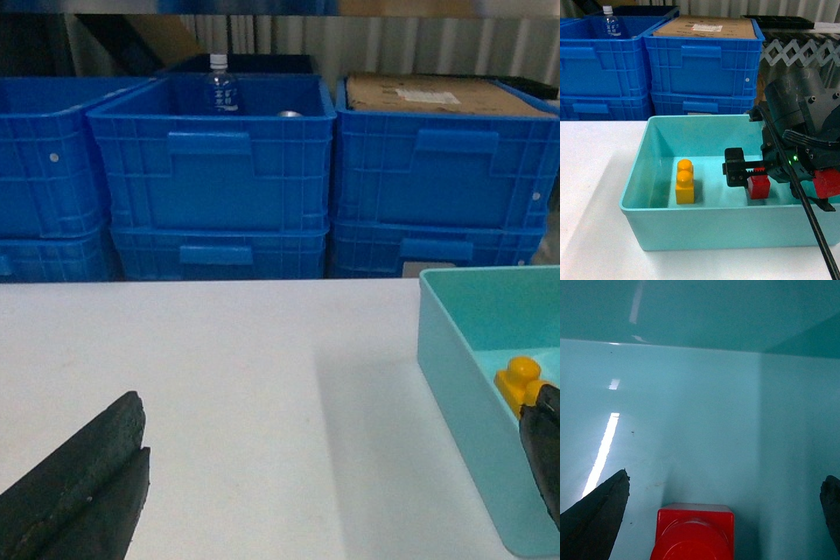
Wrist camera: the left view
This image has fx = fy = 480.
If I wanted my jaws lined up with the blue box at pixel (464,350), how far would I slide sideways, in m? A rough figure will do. right: 0.11
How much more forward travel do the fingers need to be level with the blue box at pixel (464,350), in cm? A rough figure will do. 21
